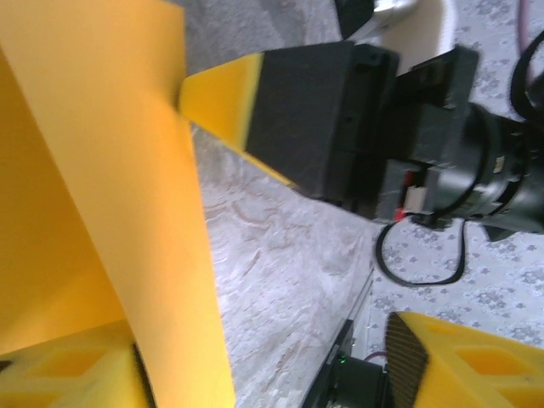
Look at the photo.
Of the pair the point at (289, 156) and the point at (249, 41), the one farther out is the point at (249, 41).
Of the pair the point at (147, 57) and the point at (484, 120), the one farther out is the point at (484, 120).
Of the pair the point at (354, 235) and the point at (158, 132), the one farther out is the point at (354, 235).
